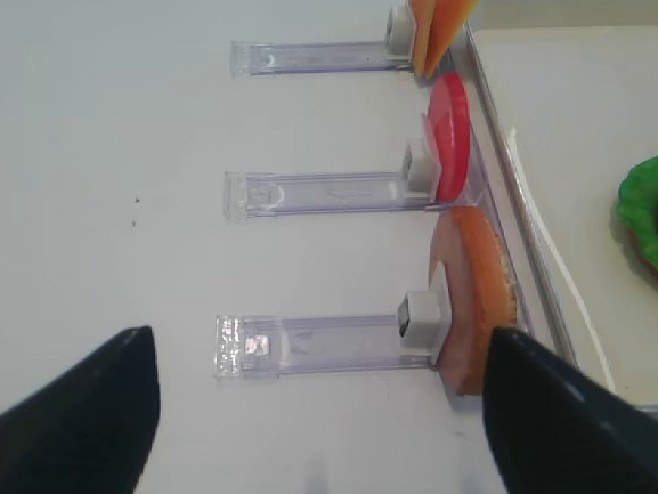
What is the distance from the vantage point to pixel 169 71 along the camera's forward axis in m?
0.467

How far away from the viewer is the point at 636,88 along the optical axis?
461mm

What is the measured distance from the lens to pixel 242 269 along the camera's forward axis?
0.363m

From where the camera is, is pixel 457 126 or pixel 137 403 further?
pixel 457 126

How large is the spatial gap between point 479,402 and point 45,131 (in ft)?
1.199

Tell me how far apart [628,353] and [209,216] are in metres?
0.276

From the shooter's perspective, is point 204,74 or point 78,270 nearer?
point 78,270

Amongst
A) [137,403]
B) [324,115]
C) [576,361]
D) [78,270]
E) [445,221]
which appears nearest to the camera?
[137,403]

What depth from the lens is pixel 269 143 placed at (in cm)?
42.5

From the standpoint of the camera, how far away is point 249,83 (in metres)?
0.460

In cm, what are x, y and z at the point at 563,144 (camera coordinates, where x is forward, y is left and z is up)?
(42.7, -17.8, 7.8)

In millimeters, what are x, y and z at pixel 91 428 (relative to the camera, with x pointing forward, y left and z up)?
(90, 37, -29)

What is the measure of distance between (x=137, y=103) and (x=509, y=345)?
0.409 meters

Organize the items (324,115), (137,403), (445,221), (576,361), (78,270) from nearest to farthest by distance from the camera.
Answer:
(137,403) < (445,221) < (576,361) < (78,270) < (324,115)

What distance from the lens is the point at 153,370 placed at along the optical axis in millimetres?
118

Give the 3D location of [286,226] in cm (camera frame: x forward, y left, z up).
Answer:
(38.2, 2.9, 1.4)

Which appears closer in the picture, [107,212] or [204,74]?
[107,212]

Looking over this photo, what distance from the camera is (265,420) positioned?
31.2 centimetres

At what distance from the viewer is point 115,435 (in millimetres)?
99

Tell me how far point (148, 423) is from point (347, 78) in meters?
0.399

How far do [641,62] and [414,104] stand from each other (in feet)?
0.665

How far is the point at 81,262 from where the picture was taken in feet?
1.192

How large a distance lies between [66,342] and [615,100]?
0.439 m
